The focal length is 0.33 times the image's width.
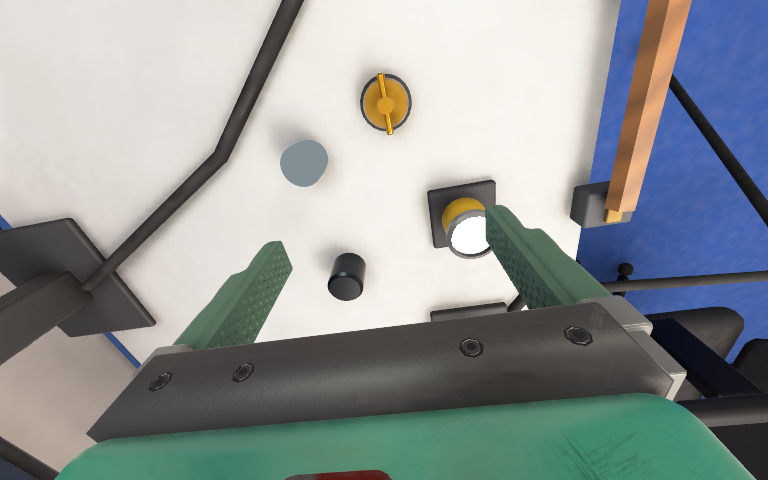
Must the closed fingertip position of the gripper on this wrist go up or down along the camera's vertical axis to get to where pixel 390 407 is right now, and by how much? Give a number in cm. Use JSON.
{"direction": "down", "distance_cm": 3.0}

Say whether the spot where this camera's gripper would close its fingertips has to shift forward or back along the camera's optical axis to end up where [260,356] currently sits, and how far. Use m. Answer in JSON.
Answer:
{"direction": "back", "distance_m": 0.088}

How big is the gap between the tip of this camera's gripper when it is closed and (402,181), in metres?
0.23

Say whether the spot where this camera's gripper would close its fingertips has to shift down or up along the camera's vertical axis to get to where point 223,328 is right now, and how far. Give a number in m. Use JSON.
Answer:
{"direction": "down", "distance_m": 0.032}

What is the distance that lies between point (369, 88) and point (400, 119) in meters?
0.05

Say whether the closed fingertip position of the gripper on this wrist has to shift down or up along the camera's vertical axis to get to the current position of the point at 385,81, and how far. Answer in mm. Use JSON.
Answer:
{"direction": "up", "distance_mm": 161}

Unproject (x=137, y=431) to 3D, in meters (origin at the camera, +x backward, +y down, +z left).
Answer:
(-0.055, 0.038, 0.049)

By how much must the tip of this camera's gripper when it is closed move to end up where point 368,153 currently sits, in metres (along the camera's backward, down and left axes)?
(-0.202, -0.112, 0.019)

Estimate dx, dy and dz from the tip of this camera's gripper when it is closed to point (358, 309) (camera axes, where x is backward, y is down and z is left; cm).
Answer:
(-33.4, 12.3, 4.4)

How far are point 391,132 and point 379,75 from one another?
5.5 centimetres

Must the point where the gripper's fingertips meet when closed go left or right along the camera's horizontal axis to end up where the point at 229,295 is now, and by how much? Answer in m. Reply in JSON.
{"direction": "left", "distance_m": 0.063}

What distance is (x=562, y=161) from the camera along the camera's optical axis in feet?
1.17

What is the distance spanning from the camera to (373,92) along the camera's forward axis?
0.957 feet

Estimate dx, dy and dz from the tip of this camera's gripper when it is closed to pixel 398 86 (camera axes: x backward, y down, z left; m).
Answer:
(-0.140, -0.163, -0.016)

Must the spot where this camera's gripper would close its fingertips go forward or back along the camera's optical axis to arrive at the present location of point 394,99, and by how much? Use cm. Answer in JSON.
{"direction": "forward", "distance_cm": 13.6}

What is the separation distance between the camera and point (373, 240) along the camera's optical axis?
418mm

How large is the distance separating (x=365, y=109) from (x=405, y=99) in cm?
4.5

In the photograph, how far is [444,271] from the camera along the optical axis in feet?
1.46

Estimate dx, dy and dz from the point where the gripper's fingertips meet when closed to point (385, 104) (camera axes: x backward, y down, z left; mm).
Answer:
(-131, -140, -2)

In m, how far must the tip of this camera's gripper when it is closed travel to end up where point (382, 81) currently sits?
0.20
